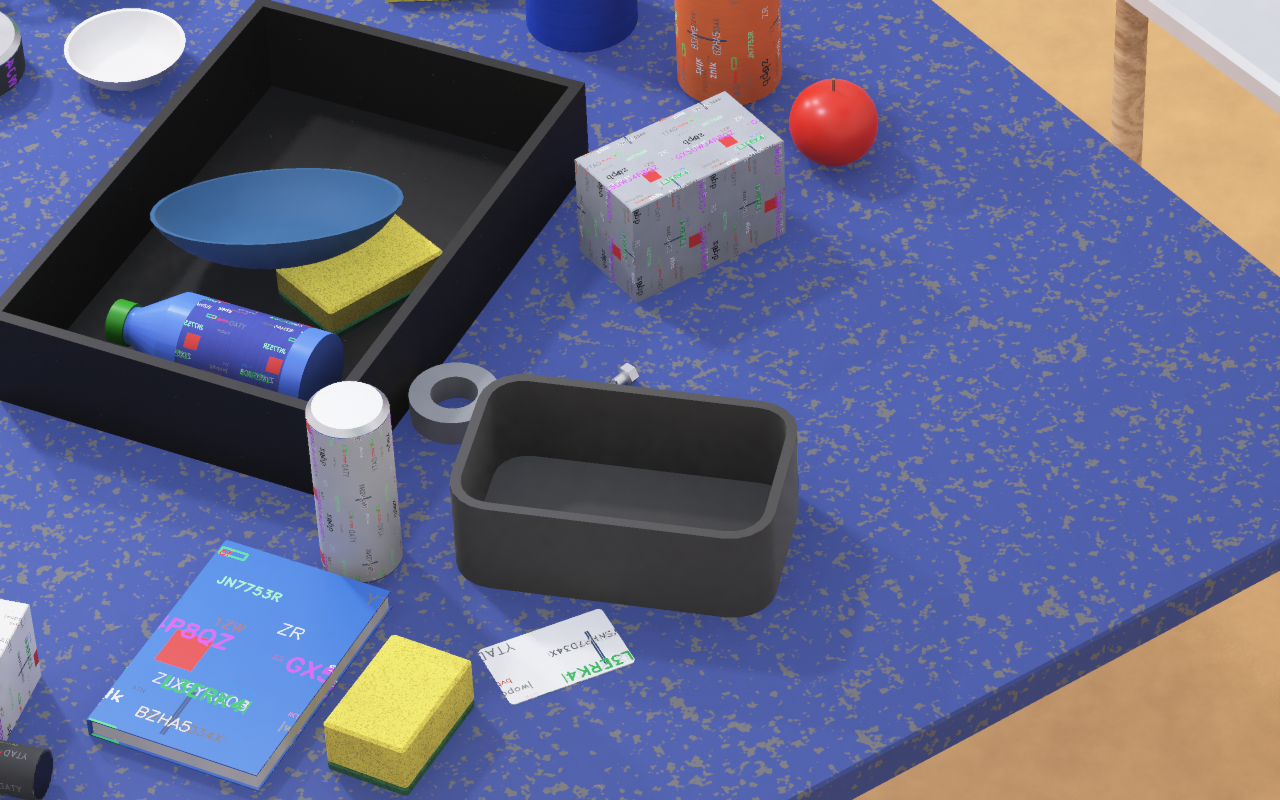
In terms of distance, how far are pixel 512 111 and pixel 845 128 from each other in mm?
237

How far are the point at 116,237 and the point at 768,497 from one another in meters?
0.512

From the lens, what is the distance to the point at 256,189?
3283 mm

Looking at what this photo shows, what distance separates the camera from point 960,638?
2.970 metres

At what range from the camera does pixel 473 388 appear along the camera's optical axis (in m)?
3.143

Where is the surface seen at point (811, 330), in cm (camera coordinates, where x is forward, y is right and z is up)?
(319.6, 11.6, 4.7)

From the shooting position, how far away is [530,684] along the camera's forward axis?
9.682 ft

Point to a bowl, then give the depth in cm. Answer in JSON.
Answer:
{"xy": [277, 216], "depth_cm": 327.1}

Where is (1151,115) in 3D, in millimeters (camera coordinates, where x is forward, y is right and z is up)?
(4574, 497, 276)

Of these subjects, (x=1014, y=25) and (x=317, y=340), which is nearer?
(x=317, y=340)

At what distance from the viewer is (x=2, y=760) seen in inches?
113.18

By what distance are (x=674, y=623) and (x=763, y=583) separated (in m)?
0.062

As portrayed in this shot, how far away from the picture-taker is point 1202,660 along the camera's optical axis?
4015 millimetres

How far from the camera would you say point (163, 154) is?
3.283 m

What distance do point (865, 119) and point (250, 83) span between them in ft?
1.466

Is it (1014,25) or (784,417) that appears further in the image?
(1014,25)

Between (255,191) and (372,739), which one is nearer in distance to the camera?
(372,739)

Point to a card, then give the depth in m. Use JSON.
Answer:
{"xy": [556, 656], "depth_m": 2.969}

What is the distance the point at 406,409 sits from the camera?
10.322 ft
